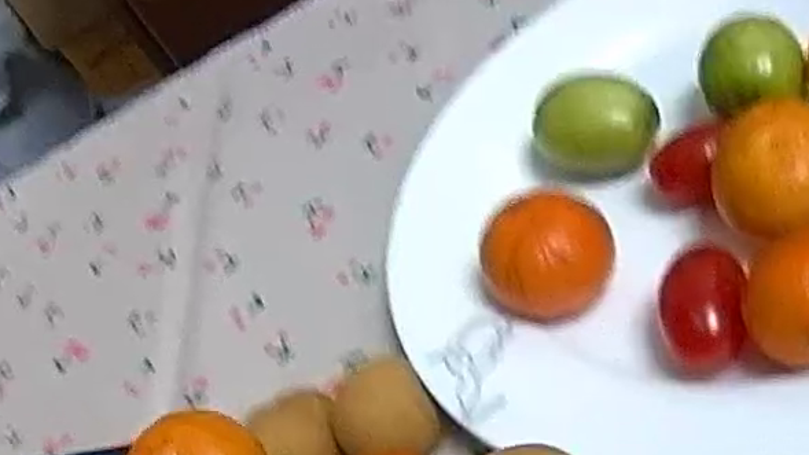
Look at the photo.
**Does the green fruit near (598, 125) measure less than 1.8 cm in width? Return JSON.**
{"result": false}

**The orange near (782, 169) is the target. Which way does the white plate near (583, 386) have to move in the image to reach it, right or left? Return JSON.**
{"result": "right"}

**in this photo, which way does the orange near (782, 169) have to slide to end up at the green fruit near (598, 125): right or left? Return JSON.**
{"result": "left"}

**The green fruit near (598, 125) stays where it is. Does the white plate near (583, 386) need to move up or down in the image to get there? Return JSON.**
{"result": "up"}

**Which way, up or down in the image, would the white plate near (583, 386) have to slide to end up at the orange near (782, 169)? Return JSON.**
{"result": "up"}

